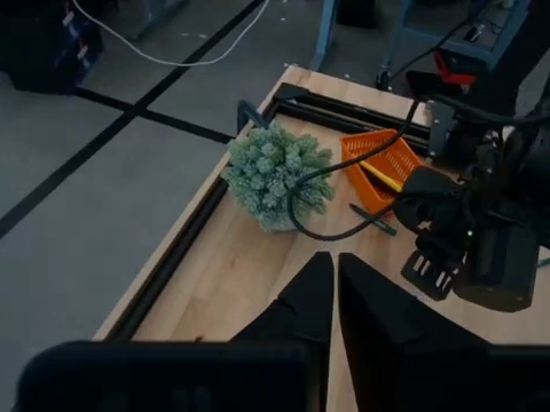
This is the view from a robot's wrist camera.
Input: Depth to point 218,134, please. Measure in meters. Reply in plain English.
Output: The distance from the camera to point 218,134 is 1.99 m.
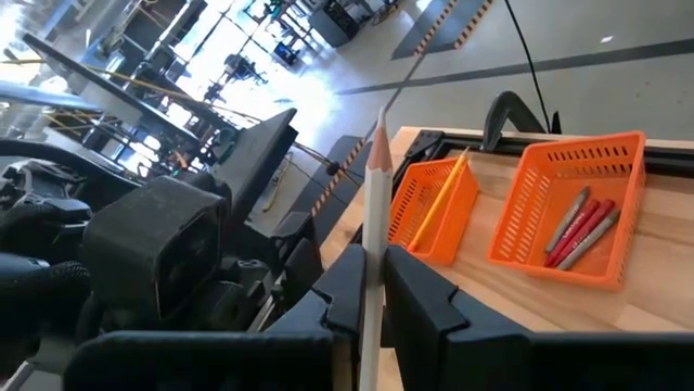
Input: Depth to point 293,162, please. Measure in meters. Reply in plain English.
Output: The distance from the camera to point 293,162 is 3.68 m.
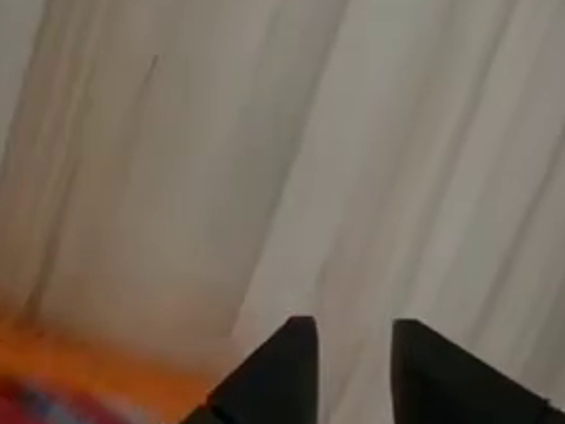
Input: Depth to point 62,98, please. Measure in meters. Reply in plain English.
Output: The distance from the camera to point 62,98 is 0.23 m.
